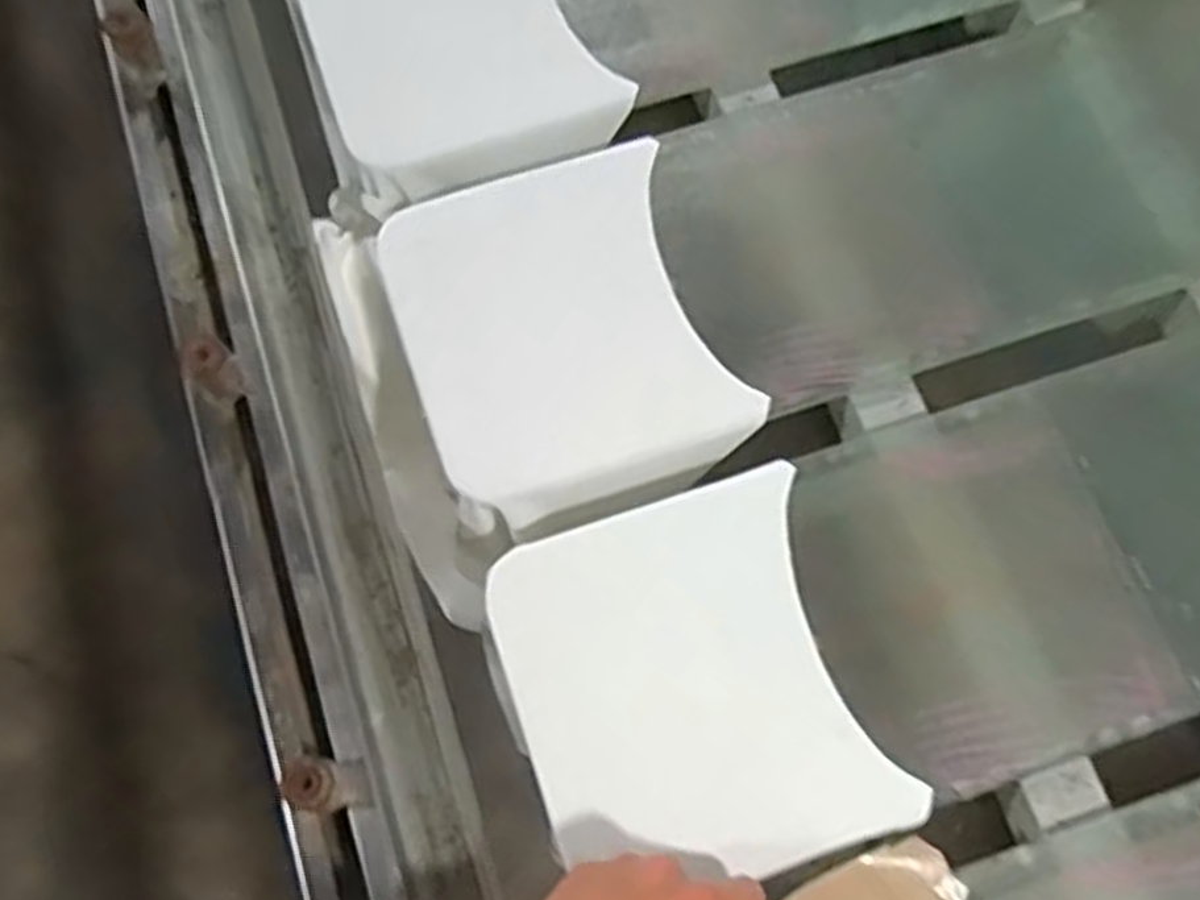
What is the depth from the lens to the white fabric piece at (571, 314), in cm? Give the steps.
Edges: (516, 174), (627, 493)
True span across the view ≈ 20.0 cm
Apparent span = √((627 - 516)² + (493 - 174)²) = 338 px
Focal length ≈ 980 px
Distance = focal length × true span / apparent span = 980 × 20.0 / 338 = 58.0 cm
